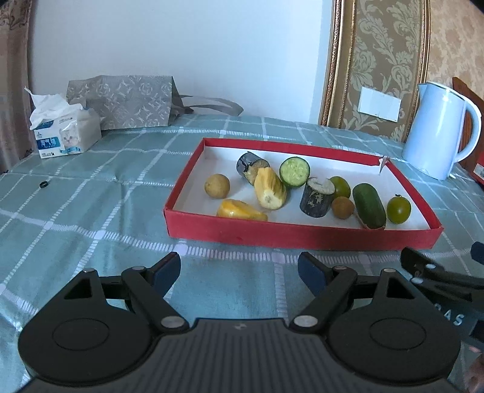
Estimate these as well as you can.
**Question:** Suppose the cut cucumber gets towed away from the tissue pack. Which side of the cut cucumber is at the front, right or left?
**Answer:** right

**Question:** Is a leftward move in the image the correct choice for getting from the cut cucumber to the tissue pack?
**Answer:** yes

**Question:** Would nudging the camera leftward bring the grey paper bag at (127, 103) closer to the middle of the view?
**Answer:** yes

